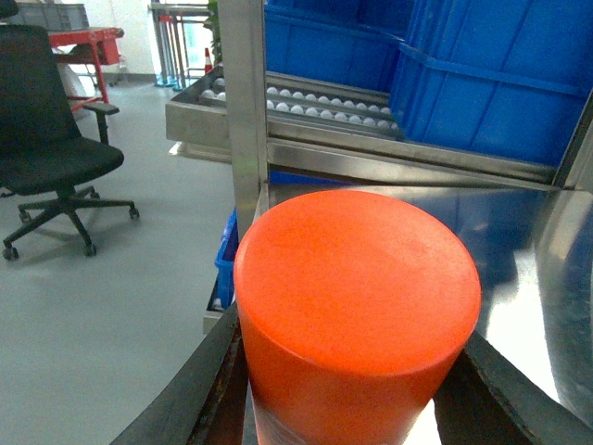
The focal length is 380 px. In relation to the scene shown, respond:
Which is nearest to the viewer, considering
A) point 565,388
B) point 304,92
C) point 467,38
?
point 565,388

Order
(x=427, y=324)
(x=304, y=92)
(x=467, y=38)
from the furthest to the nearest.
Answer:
(x=304, y=92), (x=467, y=38), (x=427, y=324)

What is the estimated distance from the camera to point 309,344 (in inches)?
2.31

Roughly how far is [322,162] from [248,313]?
0.648 metres

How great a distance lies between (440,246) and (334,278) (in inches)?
0.91

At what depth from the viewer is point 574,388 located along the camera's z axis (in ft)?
1.104

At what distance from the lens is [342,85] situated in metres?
1.106

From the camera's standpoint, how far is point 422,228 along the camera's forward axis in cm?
7.4

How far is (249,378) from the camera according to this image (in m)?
0.083

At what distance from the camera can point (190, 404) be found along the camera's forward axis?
6.4cm

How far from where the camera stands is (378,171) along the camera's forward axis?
0.702 metres

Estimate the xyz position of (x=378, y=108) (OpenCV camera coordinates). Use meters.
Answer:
(0.211, -0.349, 1.062)

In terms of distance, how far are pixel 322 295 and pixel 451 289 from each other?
2.3cm

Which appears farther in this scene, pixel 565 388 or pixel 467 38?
pixel 467 38

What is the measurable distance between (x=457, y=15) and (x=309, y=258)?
73.3 centimetres

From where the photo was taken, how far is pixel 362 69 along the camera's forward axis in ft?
3.664

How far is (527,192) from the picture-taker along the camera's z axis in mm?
692

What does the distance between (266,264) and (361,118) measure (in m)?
0.959

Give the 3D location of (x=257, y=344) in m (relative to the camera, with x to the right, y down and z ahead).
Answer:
(-0.009, 0.021, 0.066)

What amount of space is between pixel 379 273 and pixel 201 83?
0.934m

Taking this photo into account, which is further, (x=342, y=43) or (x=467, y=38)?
(x=342, y=43)

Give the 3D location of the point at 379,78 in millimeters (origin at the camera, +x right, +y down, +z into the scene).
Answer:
(228, -464, 1132)

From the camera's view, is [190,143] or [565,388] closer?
[565,388]
